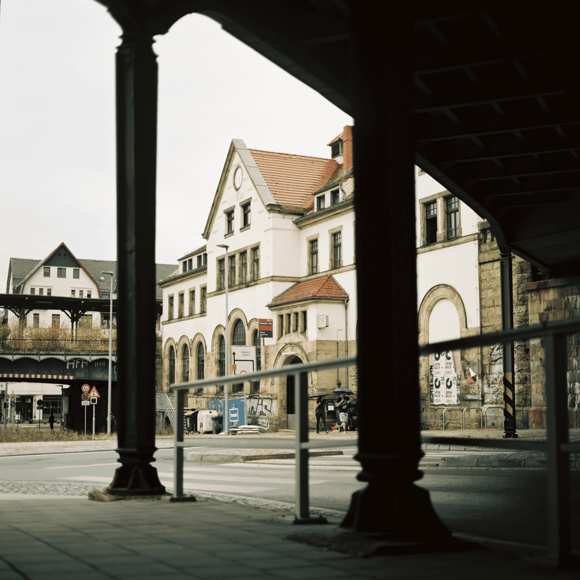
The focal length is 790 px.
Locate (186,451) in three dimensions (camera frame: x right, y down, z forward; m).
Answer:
(-0.90, 1.41, 6.88)

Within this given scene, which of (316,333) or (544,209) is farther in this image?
(316,333)

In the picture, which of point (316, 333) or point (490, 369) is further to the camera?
point (316, 333)

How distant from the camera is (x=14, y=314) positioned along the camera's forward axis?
73.8 meters

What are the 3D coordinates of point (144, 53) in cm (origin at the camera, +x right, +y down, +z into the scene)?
(-127, -207, 688)

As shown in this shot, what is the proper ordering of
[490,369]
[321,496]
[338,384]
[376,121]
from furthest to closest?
[338,384], [490,369], [321,496], [376,121]

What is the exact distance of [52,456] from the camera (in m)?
21.4

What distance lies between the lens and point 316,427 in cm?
529

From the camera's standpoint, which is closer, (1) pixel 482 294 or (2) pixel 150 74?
(2) pixel 150 74

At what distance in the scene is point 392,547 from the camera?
12.7 ft

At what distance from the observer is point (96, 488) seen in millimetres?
9062

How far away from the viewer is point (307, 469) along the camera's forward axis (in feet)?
16.7

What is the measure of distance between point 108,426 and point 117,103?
128 feet

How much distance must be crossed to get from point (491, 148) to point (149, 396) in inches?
305

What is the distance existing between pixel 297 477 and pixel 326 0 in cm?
491

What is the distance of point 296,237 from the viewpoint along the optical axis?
4450cm

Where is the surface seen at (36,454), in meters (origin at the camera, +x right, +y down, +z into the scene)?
(-7.26, 4.73, 22.59)

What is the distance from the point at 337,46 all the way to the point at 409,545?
254 inches

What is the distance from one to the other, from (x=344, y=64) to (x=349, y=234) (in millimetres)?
30591

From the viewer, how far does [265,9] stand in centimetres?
777

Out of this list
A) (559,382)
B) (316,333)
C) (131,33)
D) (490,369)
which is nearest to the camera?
(559,382)

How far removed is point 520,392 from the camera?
25.8 m

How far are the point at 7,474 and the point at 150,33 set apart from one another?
32.3ft
